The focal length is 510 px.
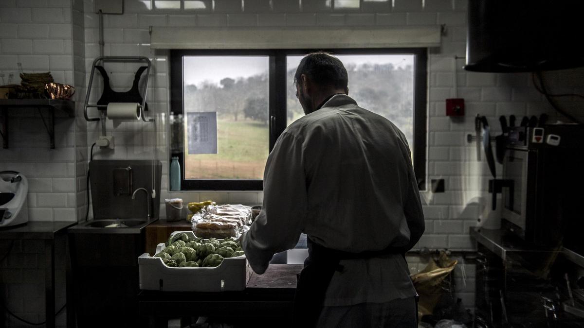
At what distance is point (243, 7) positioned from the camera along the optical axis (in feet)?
12.7

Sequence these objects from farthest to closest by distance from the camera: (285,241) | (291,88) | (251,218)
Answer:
(291,88) → (251,218) → (285,241)

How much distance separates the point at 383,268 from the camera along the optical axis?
6.02 feet

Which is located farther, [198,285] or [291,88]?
[291,88]

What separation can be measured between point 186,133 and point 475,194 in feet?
7.52

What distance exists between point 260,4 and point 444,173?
190cm

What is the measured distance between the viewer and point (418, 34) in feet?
12.3

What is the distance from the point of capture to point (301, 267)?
2336 mm

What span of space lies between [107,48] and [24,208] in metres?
1.32

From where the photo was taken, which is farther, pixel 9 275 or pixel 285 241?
pixel 9 275

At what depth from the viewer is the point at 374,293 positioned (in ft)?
5.95

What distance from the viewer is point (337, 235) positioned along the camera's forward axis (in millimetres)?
1785

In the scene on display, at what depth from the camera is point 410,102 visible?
155 inches

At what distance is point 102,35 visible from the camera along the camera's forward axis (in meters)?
3.86

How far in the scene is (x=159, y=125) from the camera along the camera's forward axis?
155 inches

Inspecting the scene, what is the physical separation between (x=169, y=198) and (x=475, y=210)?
2369 mm

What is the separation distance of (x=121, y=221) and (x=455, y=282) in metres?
2.57

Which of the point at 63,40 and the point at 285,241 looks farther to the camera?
the point at 63,40

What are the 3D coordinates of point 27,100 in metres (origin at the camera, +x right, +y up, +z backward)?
(-1.77, 0.42, -3.41)

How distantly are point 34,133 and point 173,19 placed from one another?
4.38ft

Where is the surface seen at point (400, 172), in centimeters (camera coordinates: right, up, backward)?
(40, -3, -189)

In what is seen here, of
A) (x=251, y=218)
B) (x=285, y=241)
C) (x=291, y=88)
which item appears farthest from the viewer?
(x=291, y=88)

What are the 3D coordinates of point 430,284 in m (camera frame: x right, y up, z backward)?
(0.95, -0.83, -3.50)
